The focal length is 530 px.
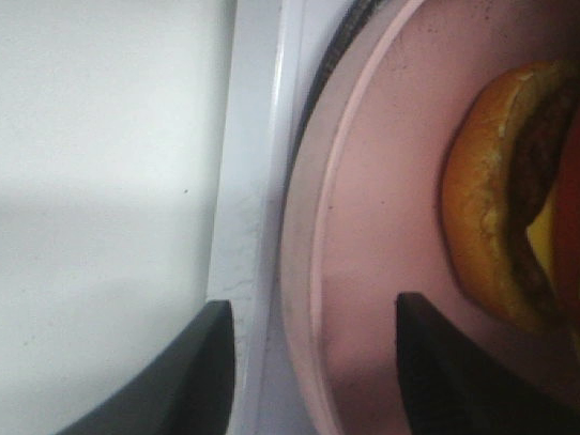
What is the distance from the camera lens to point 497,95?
0.19 m

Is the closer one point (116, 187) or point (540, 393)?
point (540, 393)

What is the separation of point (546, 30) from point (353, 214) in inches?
4.48

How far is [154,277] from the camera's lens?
194 mm

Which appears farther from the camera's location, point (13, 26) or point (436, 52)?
point (436, 52)

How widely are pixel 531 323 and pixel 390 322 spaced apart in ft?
0.17

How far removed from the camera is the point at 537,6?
7.88 inches

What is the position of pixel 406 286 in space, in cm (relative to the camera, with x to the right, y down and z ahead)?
(4.2, 2.5, 19.5)

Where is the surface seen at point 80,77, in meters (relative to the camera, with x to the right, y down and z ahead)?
(-0.065, -0.044, 0.168)

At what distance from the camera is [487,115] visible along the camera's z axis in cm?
18.4

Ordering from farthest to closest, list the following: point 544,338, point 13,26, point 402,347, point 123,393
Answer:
1. point 544,338
2. point 13,26
3. point 402,347
4. point 123,393

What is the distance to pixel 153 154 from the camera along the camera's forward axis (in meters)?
0.19

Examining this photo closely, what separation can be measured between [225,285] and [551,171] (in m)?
0.11

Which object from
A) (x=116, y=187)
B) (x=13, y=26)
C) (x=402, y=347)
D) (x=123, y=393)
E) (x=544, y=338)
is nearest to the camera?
(x=123, y=393)

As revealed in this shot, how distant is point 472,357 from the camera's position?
0.09m

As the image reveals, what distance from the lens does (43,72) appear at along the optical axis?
0.530ft

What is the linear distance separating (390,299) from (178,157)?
0.09m

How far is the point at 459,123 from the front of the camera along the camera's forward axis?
0.20 metres

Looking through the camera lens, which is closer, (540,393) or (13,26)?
(540,393)

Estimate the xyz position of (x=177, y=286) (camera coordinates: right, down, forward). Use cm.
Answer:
(-4.1, 2.5, 20.0)

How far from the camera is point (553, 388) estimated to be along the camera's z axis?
0.784ft

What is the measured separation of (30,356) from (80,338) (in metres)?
0.01

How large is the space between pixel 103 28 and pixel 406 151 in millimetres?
107
